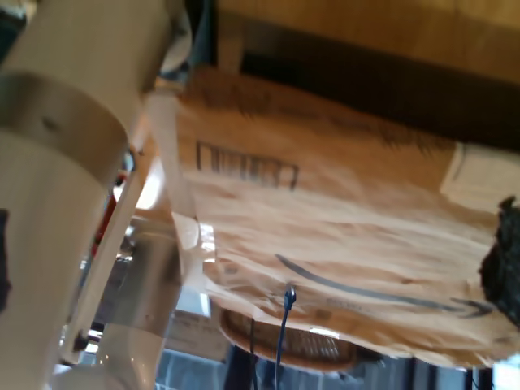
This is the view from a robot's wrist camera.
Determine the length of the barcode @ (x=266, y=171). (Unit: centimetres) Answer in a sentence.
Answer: The true length of the barcode @ (x=266, y=171), not its pixel size, is 7.8 cm.
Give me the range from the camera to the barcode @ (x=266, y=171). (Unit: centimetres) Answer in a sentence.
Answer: The distance between the camera and the barcode @ (x=266, y=171) comes out to 36.9 cm.
